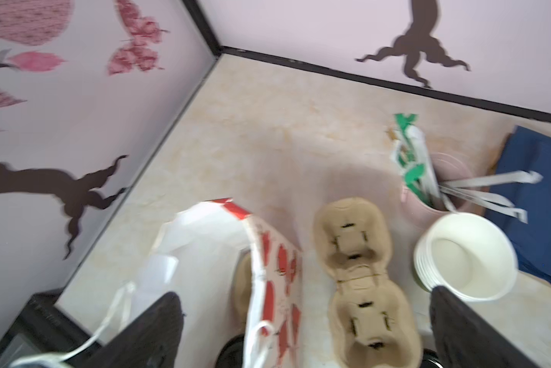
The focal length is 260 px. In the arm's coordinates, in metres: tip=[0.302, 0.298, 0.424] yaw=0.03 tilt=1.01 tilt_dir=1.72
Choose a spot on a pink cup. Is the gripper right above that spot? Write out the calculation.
Pink cup: at (451, 169)
Going straight down, the gripper lands at: (348, 317)
Gap right in the picture ≈ 0.189 m
Gap up in the picture ≈ 0.204 m
Picture right, in the arm's axes = (cos(yaw), sin(yaw)) = (cos(0.03), sin(0.03)) = (1.000, 0.030)
Picture up, in the arm's axes = (-sin(yaw), cos(yaw)) = (-0.030, 1.000)
Move = gap right × picture right + gap up × picture up = 0.189 × (1.000, 0.030) + 0.204 × (-0.030, 1.000) = (0.183, 0.210) m
Target = tip + move = (0.302, 0.298) + (0.183, 0.210) = (0.485, 0.508) m
Length of the move = √(0.183² + 0.210²) = 0.279 m
Lined up (within 0.02 m)? 0.279 ≥ 0.02, so no
